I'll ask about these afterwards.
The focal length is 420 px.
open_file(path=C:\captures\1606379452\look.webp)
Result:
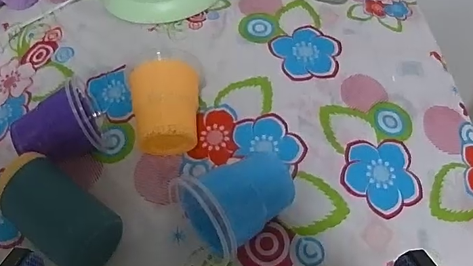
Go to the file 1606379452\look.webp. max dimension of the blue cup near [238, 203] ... 9.4 centimeters.
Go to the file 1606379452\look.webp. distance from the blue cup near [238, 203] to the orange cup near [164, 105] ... 11.8 centimeters.
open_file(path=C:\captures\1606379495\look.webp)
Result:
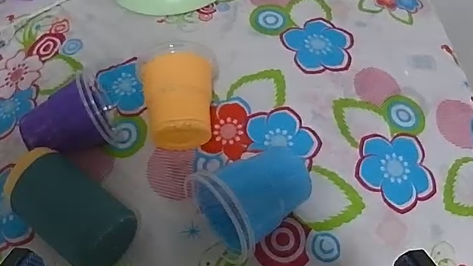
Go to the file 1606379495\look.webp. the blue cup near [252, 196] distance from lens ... 29.1 centimeters.
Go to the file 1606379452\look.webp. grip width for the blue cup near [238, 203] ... 5.8 centimeters.
